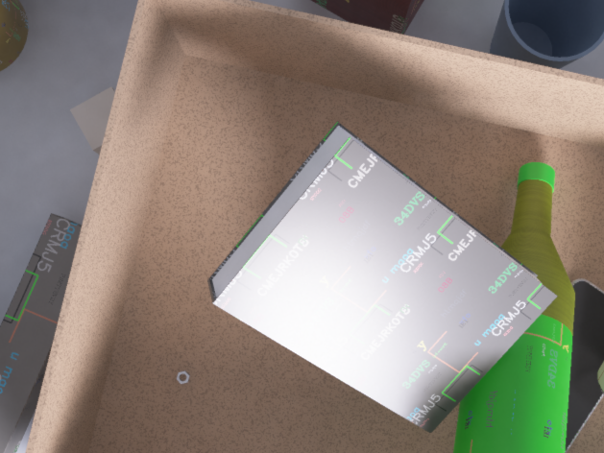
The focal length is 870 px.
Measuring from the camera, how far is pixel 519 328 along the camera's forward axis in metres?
0.599

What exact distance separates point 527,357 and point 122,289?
0.328 m

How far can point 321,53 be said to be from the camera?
2.161 ft

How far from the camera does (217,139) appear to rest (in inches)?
29.58

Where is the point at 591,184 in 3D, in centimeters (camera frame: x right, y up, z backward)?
(25.0, 3.6, -74.4)

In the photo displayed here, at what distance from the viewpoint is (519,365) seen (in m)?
0.603

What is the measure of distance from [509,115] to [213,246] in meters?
0.270

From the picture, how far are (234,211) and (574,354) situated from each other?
1.019ft

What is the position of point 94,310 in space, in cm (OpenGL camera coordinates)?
(-15.2, -6.1, -64.3)

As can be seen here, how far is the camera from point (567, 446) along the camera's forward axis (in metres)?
0.717

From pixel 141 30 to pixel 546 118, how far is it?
0.324 metres

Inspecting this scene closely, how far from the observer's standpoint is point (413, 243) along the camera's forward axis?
55.4cm

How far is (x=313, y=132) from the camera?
75.1 centimetres

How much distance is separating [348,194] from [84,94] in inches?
12.93

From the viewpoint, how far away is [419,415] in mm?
613

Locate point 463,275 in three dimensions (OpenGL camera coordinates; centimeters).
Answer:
(10.6, -3.3, -57.2)

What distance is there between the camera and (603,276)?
0.737 m

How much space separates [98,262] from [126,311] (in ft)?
0.410
